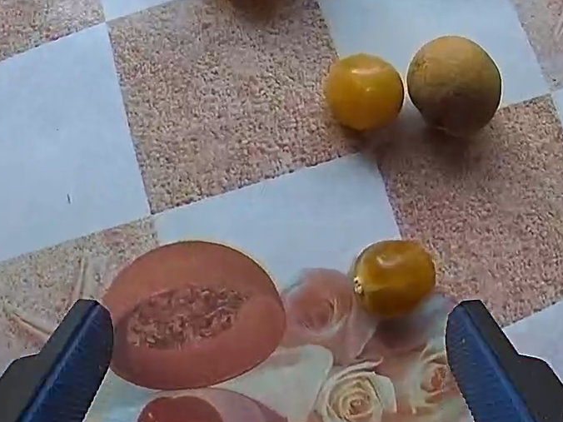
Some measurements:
**Question:** how wide the yellow tomato is? (in centimetres) Just the number.
**Answer:** 2.2

